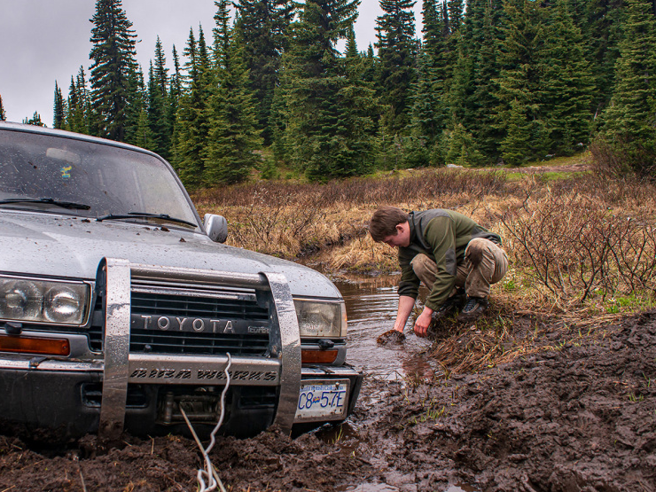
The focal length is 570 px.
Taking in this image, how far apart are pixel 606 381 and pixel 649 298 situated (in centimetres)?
216

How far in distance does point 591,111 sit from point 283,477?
47434mm

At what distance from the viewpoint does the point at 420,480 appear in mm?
2768

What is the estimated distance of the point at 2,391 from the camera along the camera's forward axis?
202cm

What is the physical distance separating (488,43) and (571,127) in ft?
34.2

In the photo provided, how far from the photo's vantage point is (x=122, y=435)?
2271 millimetres

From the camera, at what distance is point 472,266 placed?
5.82 metres

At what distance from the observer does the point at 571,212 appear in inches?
324

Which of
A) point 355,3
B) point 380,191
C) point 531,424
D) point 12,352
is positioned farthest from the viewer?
point 355,3

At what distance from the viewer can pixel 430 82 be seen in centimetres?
4672

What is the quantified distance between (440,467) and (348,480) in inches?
20.5

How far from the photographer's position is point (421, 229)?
5.90 m

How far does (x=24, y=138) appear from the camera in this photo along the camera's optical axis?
137 inches

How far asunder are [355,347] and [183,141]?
3911 centimetres

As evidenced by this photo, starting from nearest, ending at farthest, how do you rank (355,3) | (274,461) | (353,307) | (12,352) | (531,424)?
(12,352)
(274,461)
(531,424)
(353,307)
(355,3)

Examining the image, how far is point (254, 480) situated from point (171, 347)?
0.66 meters

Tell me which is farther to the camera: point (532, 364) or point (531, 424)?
point (532, 364)

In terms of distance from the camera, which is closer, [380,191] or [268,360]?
[268,360]

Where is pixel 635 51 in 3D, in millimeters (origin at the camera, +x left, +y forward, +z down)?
(-12755, 26321, -8151)

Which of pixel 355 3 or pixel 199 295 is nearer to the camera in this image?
pixel 199 295

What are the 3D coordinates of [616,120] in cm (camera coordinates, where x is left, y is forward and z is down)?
(-1015, 2215, -447)

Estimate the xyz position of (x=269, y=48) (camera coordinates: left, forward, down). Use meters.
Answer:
(5.67, 54.13, -18.56)

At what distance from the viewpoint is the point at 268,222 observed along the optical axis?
13.4 meters
